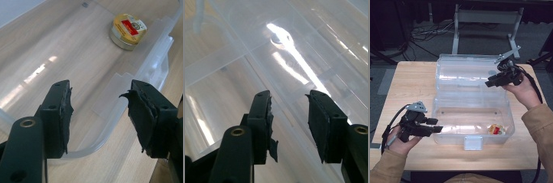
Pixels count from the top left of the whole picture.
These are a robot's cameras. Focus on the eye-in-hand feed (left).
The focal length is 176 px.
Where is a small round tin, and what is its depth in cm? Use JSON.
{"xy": [128, 30], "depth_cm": 31.0}
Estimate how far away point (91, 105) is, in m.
0.255
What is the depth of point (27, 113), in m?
0.225
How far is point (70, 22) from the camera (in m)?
0.320
